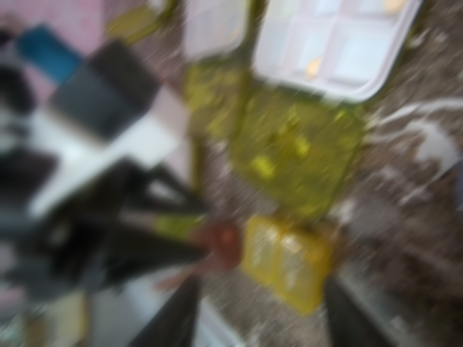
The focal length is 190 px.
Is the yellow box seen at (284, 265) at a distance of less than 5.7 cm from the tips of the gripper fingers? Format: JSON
{"result": true}
